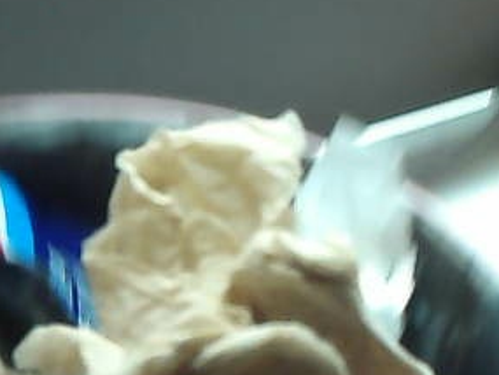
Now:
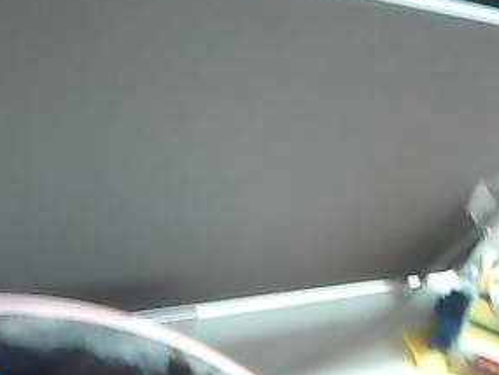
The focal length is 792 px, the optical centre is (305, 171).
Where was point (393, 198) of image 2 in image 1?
out of view
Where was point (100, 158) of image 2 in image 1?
[132, 3]
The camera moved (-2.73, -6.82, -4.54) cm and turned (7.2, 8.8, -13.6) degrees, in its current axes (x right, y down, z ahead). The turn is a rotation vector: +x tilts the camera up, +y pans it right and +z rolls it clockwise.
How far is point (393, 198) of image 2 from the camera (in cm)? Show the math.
Match in image 1: out of view, so can't triangulate
Depth by eye ≈ 79.1 cm
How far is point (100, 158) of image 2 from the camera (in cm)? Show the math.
Match in image 1: (132, 3)
Lens distortion: small
With the camera's turn undone = (132, 3) rotated by (-7.2, -8.8, 13.6) degrees = (40, 48)
Shift in y = 48 - 158 = -110 px
Pixels from centre = 48 - 171 = -123 px
Depth = (focal length * move down - pixels from centre * move ahead) / shift = (792 * (-6.82) - (-123) * (-4.54)) / (-110) = (-5401.44 - 558.42) / (-110) = -5959.86 / (-110) = 54.2 cm
